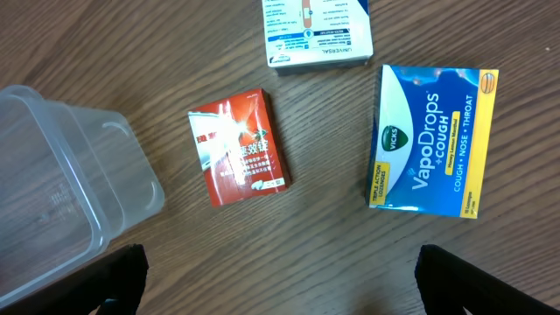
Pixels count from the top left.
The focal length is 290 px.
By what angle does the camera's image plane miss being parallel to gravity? roughly 78 degrees
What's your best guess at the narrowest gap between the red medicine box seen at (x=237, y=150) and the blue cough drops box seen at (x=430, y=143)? roughly 6.4 cm
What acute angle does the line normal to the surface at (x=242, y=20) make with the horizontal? roughly 90 degrees
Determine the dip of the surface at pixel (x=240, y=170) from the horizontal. roughly 2 degrees
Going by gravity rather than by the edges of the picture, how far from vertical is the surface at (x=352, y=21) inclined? roughly 86 degrees
